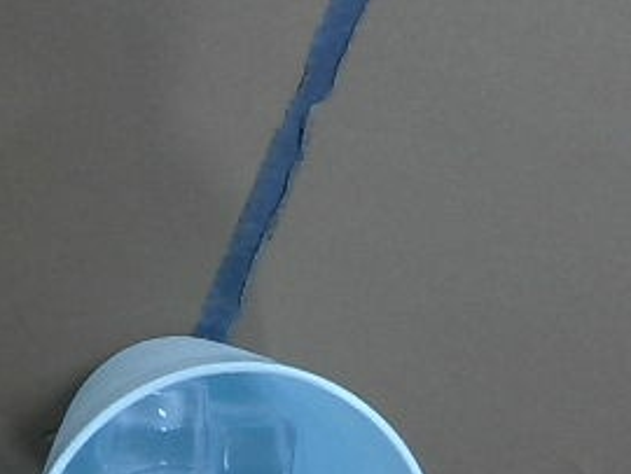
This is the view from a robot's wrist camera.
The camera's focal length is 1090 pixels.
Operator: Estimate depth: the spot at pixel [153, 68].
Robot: Around 0.268 m
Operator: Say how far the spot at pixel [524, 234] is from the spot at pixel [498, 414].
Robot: Around 0.048 m
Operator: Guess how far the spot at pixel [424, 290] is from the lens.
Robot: Around 0.291 m
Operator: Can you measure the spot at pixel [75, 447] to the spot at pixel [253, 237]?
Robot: Around 0.092 m
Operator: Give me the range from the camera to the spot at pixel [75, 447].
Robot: Around 0.200 m
